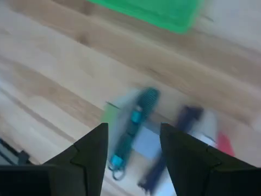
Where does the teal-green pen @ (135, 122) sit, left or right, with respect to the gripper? Pretty sure it's right.
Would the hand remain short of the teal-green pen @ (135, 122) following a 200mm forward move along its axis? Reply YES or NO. NO
